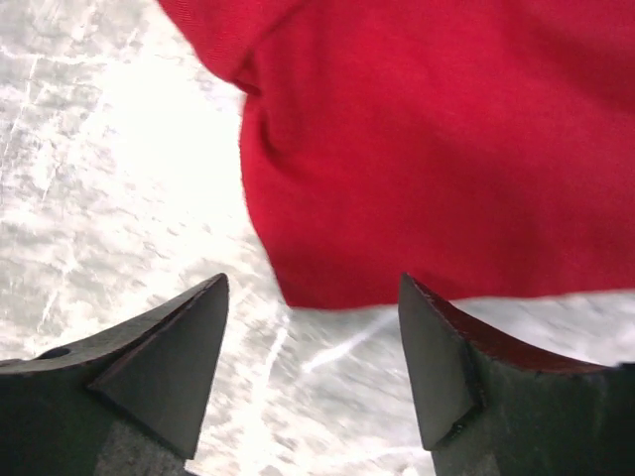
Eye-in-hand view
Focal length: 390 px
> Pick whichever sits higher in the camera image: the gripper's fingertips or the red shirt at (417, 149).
the red shirt at (417, 149)
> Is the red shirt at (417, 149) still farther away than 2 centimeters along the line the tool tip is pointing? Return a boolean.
true
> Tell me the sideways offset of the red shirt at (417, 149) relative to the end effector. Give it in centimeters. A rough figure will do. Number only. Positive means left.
-4
